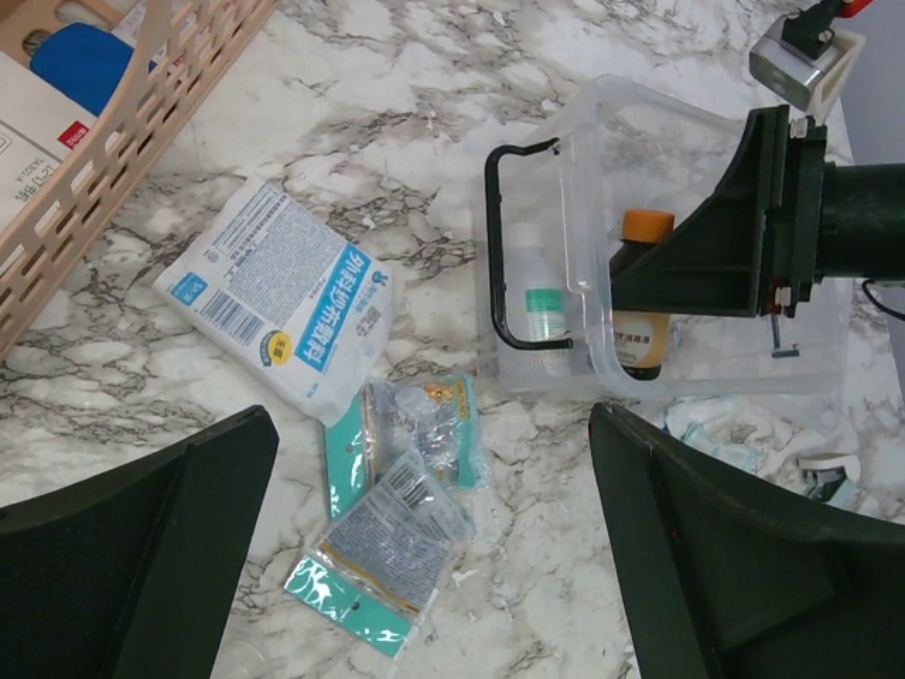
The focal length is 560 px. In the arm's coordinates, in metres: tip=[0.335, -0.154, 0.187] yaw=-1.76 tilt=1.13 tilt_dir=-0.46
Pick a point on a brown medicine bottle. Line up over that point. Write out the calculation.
Brown medicine bottle: at (642, 333)
Going straight down, the gripper lands at: (283, 433)
Offset right in the image ≈ 0.186 m
Offset up in the image ≈ 0.057 m
Image right, in the arm's axes = (cos(yaw), sin(yaw)) = (cos(-1.76), sin(-1.76)) = (-0.188, -0.982)
Image up, in the arm's axes = (-sin(yaw), cos(yaw)) = (0.982, -0.188)
Move = offset right · image right + offset up · image up = 0.186 · (-0.188, -0.982) + 0.057 · (0.982, -0.188) = (0.021, -0.193) m
New position = tip + move = (0.335, -0.154) + (0.021, -0.193) = (0.356, -0.347) m
Distance to move = √(0.021² + (-0.193)²) = 0.194 m
Lined up before the move (within 0.02 m)? 0.194 ≥ 0.02, so no
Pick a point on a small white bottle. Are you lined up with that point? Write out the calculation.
Small white bottle: at (535, 290)
Going straight down, the gripper lands at: (283, 433)
Offset right in the image ≈ 0.134 m
Offset up in the image ≈ 0.085 m
Image right, in the arm's axes = (cos(yaw), sin(yaw)) = (cos(-1.76), sin(-1.76)) = (-0.188, -0.982)
Image up, in the arm's axes = (-sin(yaw), cos(yaw)) = (0.982, -0.188)
Move = offset right · image right + offset up · image up = 0.134 · (-0.188, -0.982) + 0.085 · (0.982, -0.188) = (0.058, -0.148) m
New position = tip + move = (0.335, -0.154) + (0.058, -0.148) = (0.393, -0.302) m
Distance to move = √(0.058² + (-0.148)²) = 0.159 m
Lined up (within 0.02 m)? 0.159 ≥ 0.02, so no
